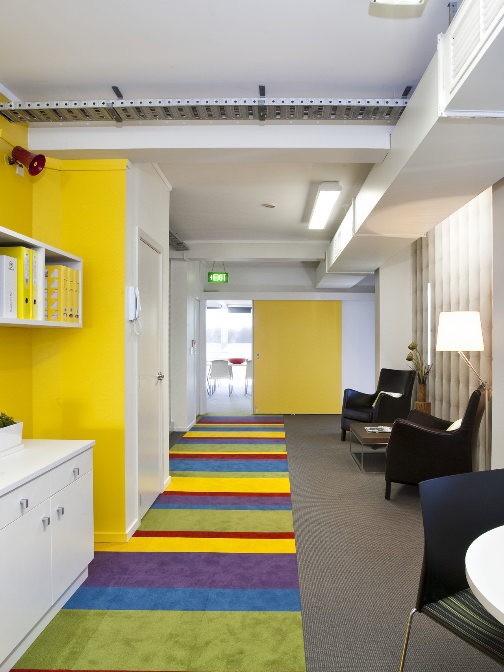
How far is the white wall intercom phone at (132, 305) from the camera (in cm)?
322.7
